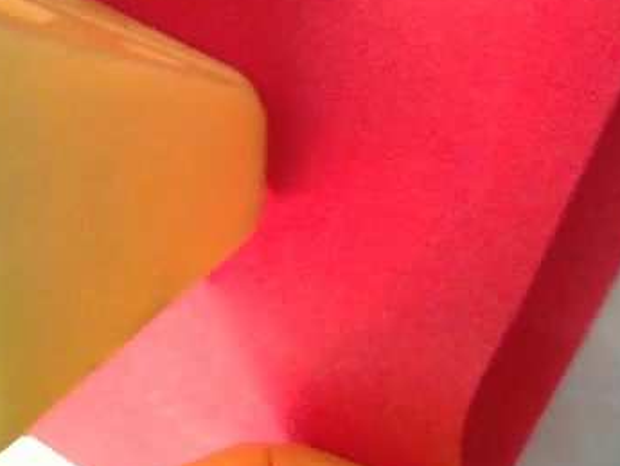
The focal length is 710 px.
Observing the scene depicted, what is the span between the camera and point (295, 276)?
8.4cm

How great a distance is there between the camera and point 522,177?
0.07 m

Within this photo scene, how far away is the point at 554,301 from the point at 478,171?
0.047ft

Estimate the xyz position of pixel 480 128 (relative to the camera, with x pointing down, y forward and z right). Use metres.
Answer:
(-0.010, 0.067, 0.016)

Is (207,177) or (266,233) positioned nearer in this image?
(207,177)

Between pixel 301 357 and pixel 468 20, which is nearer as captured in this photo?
pixel 468 20

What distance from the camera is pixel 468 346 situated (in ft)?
0.25

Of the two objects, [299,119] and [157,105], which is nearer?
[157,105]

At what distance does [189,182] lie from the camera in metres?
0.06

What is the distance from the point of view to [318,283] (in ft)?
0.27

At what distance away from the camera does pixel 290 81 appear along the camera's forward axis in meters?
0.08

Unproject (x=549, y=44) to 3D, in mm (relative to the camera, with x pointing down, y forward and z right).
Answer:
(-16, 62, 21)

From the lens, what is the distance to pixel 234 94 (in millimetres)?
65

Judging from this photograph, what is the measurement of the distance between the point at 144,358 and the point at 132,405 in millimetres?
11

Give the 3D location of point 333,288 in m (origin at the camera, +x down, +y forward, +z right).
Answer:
(0.006, 0.082, 0.003)

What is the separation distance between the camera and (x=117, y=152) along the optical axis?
0.171 ft

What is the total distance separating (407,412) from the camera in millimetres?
82

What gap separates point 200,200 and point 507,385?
0.123ft

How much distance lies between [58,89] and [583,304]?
5.1cm
